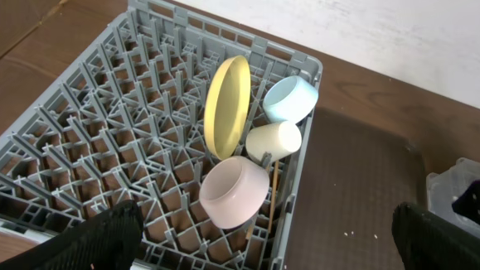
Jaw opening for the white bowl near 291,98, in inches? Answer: 4.1 in
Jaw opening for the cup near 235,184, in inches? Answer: 4.1 in
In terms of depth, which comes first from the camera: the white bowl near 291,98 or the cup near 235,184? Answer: The cup
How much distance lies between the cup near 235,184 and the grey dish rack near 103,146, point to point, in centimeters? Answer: 28.3 cm
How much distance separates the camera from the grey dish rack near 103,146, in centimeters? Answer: 50.0 cm
